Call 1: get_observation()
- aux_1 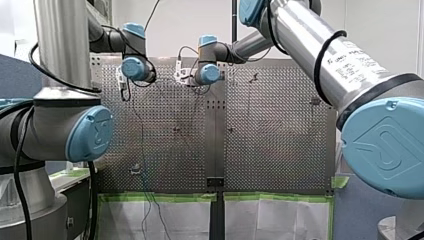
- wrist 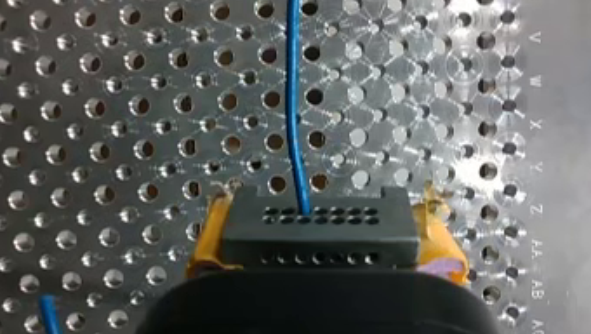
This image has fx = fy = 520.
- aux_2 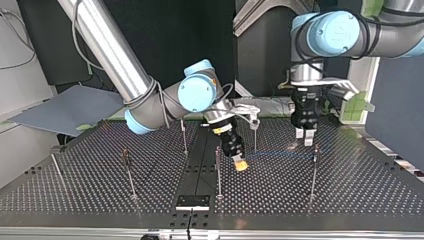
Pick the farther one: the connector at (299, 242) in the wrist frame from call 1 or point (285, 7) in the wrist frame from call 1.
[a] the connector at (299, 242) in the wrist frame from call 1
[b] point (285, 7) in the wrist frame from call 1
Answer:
b
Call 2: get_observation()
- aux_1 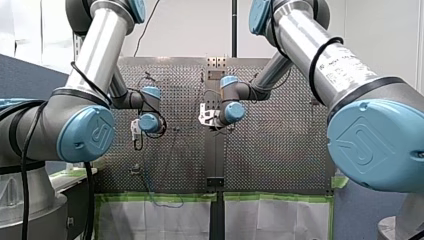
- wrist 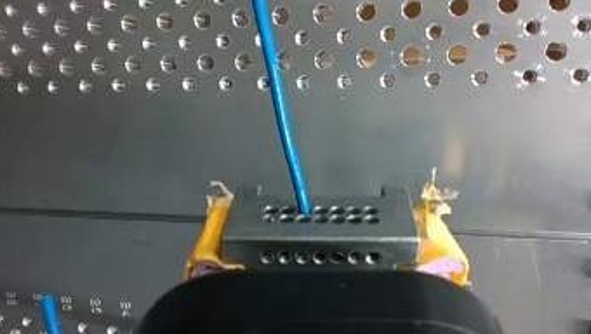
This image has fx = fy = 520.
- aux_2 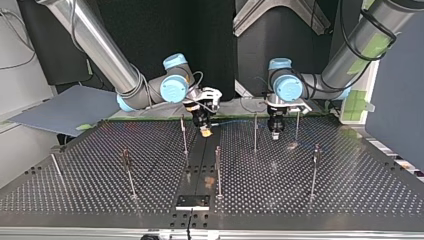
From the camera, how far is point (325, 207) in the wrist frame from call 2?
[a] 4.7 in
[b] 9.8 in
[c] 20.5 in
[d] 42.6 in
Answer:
a
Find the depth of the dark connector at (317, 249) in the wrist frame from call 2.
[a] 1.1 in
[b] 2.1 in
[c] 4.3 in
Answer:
c
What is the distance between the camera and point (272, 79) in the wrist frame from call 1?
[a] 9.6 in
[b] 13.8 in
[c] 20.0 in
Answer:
a
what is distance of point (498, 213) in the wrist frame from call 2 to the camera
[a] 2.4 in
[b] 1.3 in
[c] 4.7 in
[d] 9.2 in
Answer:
d
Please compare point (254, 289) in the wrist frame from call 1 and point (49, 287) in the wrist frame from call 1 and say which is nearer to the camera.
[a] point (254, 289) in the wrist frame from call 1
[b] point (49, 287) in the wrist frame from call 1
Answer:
a
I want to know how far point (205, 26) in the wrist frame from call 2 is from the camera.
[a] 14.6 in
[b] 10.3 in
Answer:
b
